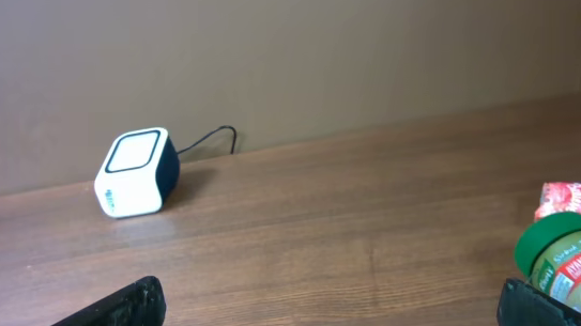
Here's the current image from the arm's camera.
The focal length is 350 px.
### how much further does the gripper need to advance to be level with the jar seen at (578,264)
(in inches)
approximately 4.2 in

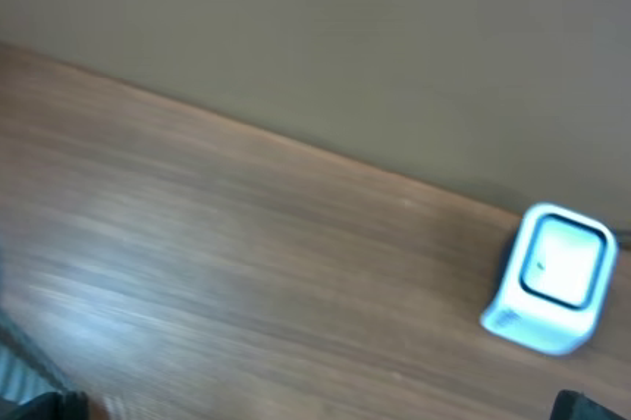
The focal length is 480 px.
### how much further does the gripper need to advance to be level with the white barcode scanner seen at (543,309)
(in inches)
approximately 12.0 in

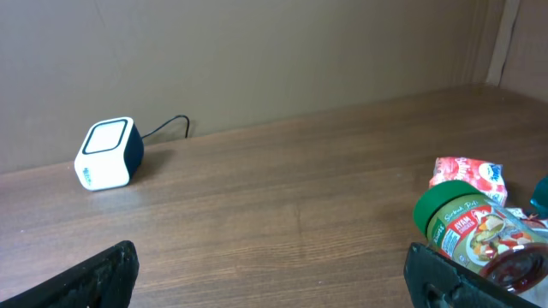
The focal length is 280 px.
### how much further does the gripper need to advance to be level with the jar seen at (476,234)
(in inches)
approximately 3.8 in

